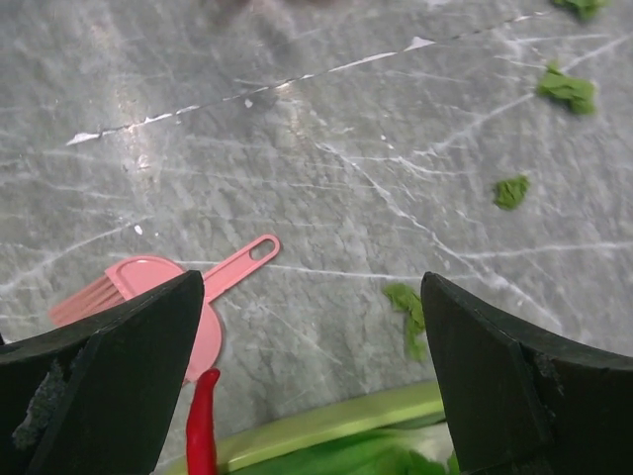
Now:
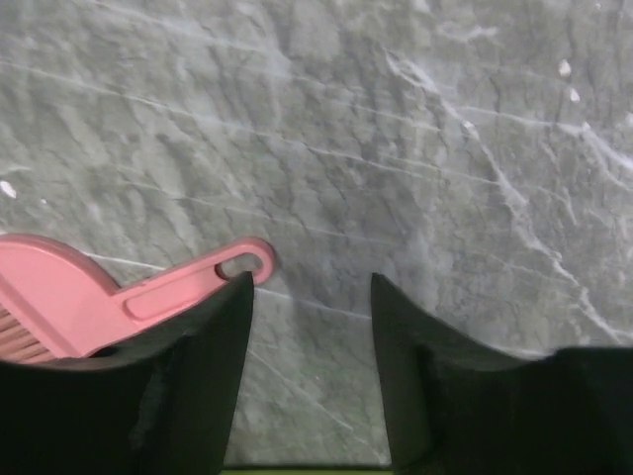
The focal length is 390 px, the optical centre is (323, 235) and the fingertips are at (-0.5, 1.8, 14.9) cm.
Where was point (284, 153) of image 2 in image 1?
[278, 188]
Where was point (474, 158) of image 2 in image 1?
[361, 178]
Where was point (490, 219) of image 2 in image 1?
[376, 204]
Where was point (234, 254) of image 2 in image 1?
[260, 241]
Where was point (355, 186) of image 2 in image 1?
[312, 199]
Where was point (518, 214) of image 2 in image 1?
[388, 200]
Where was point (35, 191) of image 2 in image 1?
[153, 228]
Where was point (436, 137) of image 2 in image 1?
[342, 171]
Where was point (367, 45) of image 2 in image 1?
[306, 139]
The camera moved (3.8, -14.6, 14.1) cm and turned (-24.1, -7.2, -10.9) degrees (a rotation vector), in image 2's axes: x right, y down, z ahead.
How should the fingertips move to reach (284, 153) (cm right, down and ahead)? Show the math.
Match in image 1: (278, 188)
Lens distortion: small
Corrected for the turn = (278, 188) rotated by (24.1, 7.2, 10.9) degrees = (353, -2)
Shift in y = -2 − 153 = -155 px
Pixels from centre = -2 − 235 = -237 px
Depth = (focal length × move down − pixels from centre × move ahead) ÷ shift = (390 × (-14.6) − (-237) × 14.1) ÷ (-155) = (-5694 − (-3341.7)) ÷ (-155) = -2352.3 ÷ (-155) = 15.2 cm
Right of the camera = (x − centre x) × depth ÷ focal length = (284 − 323) × 15.2 ÷ 390 = -1.5 cm
Down from the camera = (y − centre y) × depth ÷ focal length = (153 − 235) × 15.2 ÷ 390 = -3.2 cm
Offset = (right, down, depth) − fingertips = (-1.5, -3.2, 15.2) − (-0.5, 1.8, 14.9) = (-1.0, -5.0, 0.3) cm
Between the fingers? no
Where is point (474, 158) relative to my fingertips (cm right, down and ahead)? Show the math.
Match in image 1: (361, 178)
Lens distortion: small
Corrected for the turn = (361, 178) rotated by (24.1, 7.2, 10.9) degrees = (453, 0)
Shift in y = 0 − 158 = -158 px
Pixels from centre = 0 − 235 = -235 px
Depth = (focal length × move down − pixels from centre × move ahead) ÷ shift = (390 × (-14.6) − (-235) × 14.1) ÷ (-158) = (-5694 − (-3313.5)) ÷ (-158) = -2380.5 ÷ (-158) = 15.1 cm
Right of the camera = (x − centre x) × depth ÷ focal length = (474 − 323) × 15.1 ÷ 390 = 5.8 cm
Down from the camera = (y − centre y) × depth ÷ focal length = (158 − 235) × 15.1 ÷ 390 = -3.0 cm
Offset = (right, down, depth) − fingertips = (5.8, -3.0, 15.1) − (-0.5, 1.8, 14.9) = (6.3, -4.8, 0.2) cm
Between the fingers? no
